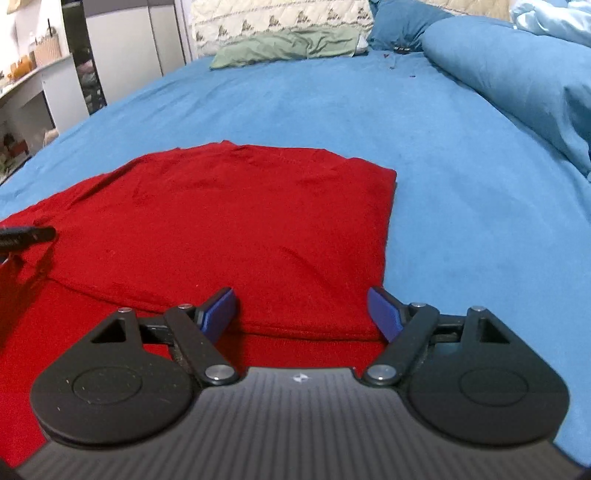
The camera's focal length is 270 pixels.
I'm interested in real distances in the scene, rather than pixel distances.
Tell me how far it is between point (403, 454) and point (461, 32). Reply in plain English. Between point (403, 454) and point (461, 32), the distance is 81.5 cm.
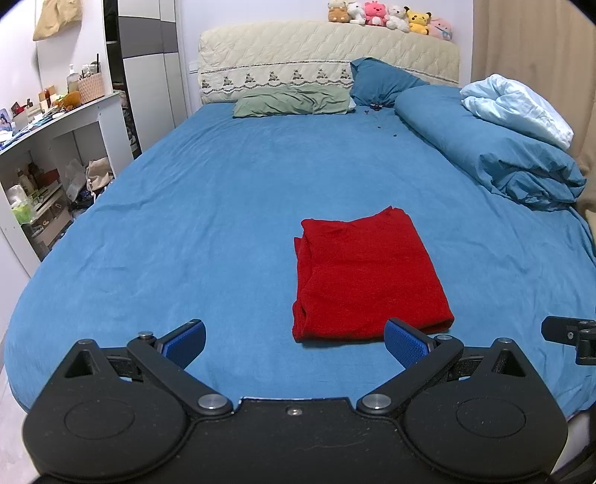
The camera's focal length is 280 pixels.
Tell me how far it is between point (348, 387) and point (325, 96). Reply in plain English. Between point (348, 387) and point (325, 96), the distance is 148.6 cm.
